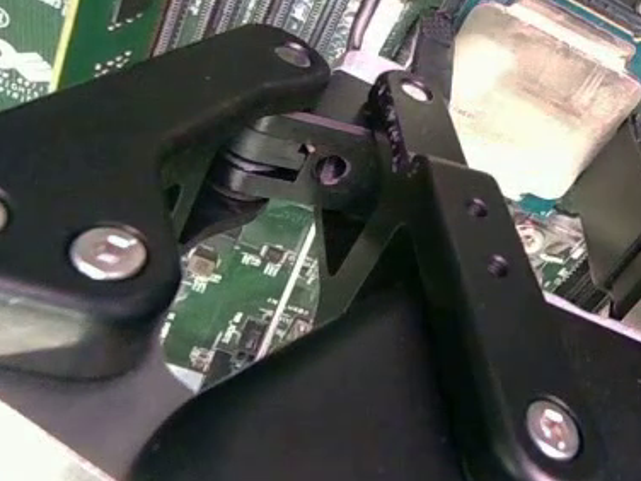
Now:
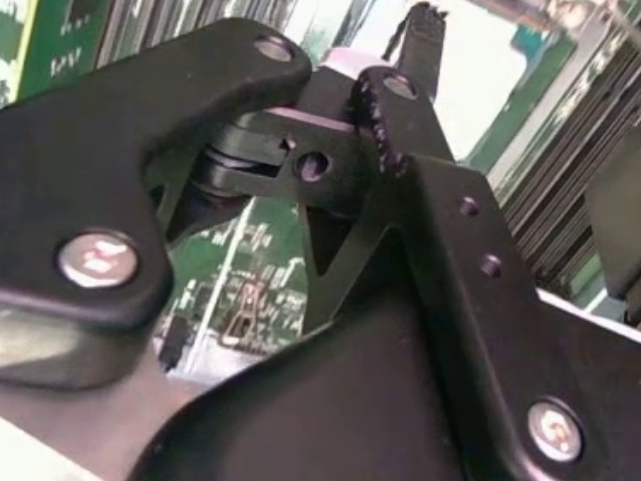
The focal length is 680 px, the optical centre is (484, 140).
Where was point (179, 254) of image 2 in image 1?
[226, 285]
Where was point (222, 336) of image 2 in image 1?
hidden
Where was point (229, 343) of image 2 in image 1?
hidden
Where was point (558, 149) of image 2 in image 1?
out of view
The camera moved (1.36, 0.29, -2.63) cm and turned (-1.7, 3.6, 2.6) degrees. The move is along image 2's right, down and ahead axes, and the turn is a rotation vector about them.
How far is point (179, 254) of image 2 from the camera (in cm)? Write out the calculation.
Match in image 1: (226, 285)
Lens distortion: small
Without the rotation = (226, 285) rotated by (1.7, -3.6, -2.6) degrees = (184, 280)
Shift in y = 280 − 254 = 26 px
Pixels from centre = 280 − 140 = 140 px
Depth = (focal length × move down − pixels from centre × move ahead) / shift = (680 × 0.29 − 140 × (-2.63)) / 26 = (197.2 − (-368.2)) / 26 = 565.4 / 26 = 21.7 cm
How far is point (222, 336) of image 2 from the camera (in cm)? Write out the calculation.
Match in image 1: hidden, so can't triangulate
Depth by eye ≈ 24.2 cm
